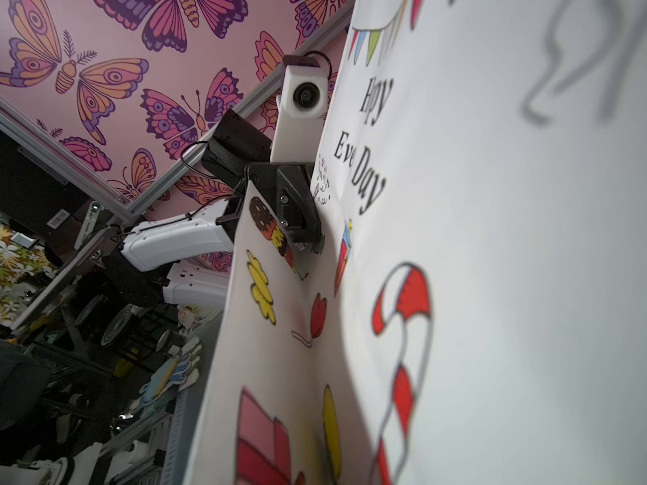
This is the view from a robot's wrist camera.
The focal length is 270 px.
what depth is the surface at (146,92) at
About 56.7 cm
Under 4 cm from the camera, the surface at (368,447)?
No
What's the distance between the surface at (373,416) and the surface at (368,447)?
About 0.7 cm
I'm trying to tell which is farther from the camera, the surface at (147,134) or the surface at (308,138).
The surface at (147,134)
